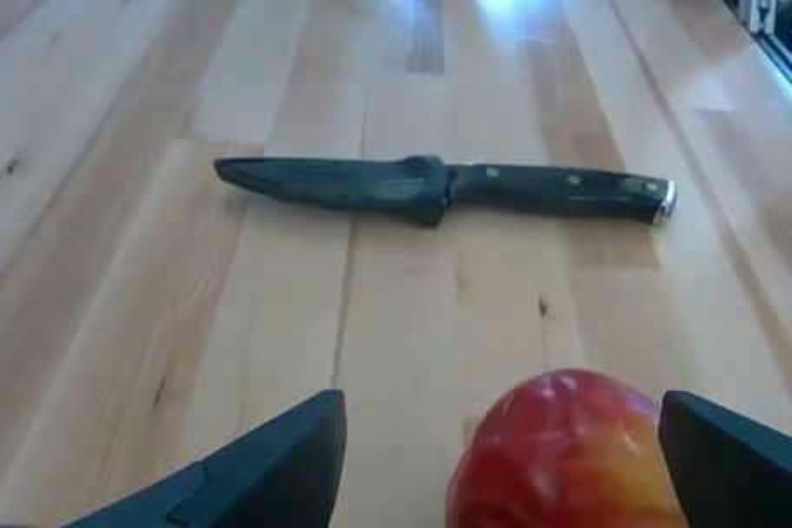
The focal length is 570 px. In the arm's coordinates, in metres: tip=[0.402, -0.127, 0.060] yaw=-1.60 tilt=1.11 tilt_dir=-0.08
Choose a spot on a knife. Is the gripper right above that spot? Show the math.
Knife: at (442, 184)
Where the gripper would land: (502, 456)
Offset right in the image ~ -0.015 m
Offset up in the image ~ 0.142 m
Image right, in the arm's axes = (cos(yaw), sin(yaw)) = (cos(-1.60), sin(-1.60)) = (-0.029, -1.000)
Image up, in the arm's axes = (-sin(yaw), cos(yaw)) = (1.000, -0.029)
Move = offset right * image right + offset up * image up = -0.015 * (-0.029, -1.000) + 0.142 * (1.000, -0.029) = (0.142, 0.011) m
Target = tip + move = (0.402, -0.127) + (0.142, 0.011) = (0.544, -0.116) m
Length of the move = sqrt(0.142**2 + 0.011**2) = 0.142 m
Lined up (within 0.02 m)? 0.142 >= 0.02, so no
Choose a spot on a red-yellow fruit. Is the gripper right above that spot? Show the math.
Red-yellow fruit: at (572, 501)
Where the gripper would land: (502, 456)
Offset right in the image ~ 0.013 m
Offset up in the image ~ -0.010 m
Image right, in the arm's axes = (cos(yaw), sin(yaw)) = (cos(-1.60), sin(-1.60)) = (-0.029, -1.000)
Image up, in the arm's axes = (-sin(yaw), cos(yaw)) = (1.000, -0.029)
Move = offset right * image right + offset up * image up = 0.013 * (-0.029, -1.000) + (-0.010) * (1.000, -0.029) = (-0.010, -0.013) m
Target = tip + move = (0.402, -0.127) + (-0.010, -0.013) = (0.392, -0.140) m
Length of the move = sqrt((-0.010)**2 + (-0.013)**2) = 0.016 m
Lined up (within 0.02 m)? 0.016 < 0.02, so yes
